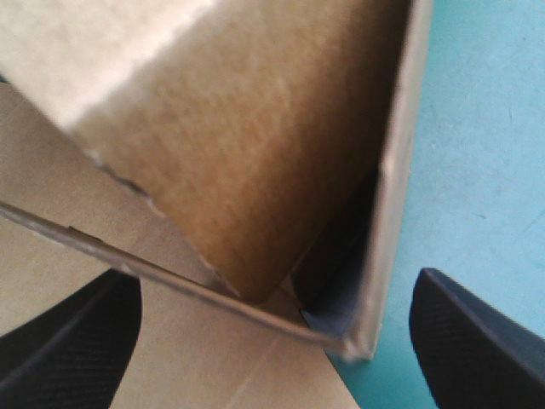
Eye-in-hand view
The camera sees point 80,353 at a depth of 9 centimeters.
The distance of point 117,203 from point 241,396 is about 14 centimeters.
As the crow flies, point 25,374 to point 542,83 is 29 centimeters.
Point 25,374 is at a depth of 7 centimeters.
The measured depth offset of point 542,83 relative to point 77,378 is 17 centimeters.
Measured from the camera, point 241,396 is 22 centimeters away.
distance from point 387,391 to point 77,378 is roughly 17 centimeters
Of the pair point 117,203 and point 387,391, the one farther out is point 117,203.
